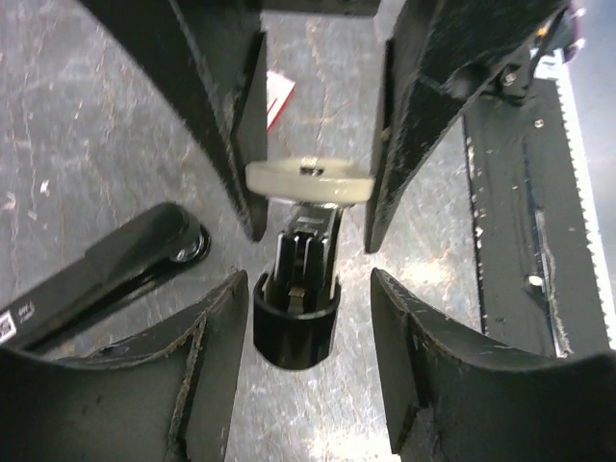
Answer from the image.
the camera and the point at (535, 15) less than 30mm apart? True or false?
false
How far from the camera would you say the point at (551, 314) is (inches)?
roughly 12.6in
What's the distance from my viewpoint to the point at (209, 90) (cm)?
roughly 8.5cm
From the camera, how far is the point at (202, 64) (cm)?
roughly 7.8cm
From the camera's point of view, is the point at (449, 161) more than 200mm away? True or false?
true
